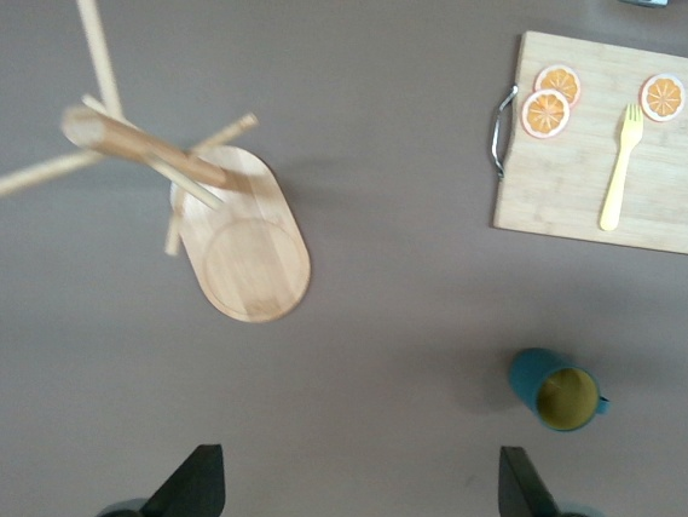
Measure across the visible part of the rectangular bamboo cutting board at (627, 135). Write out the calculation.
Real size ≈ 24.0 cm
Opposite edges: (609, 242), (642, 49)
Size in the image = √((642 − 609)² + (242 − 49)²) = 196 px
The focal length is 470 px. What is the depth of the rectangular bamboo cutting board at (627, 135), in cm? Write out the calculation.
Depth = focal length × real size ÷ size in the image = 470 × 24.0 ÷ 196 = 57.6 cm
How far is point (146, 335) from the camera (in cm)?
59.4
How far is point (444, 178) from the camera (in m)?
0.59
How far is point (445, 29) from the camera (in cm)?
56.9
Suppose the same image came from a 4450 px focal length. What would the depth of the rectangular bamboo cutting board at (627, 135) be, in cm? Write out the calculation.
Depth = focal length × real size ÷ size in the image = 4450 × 24.0 ÷ 196 = 544.9 cm
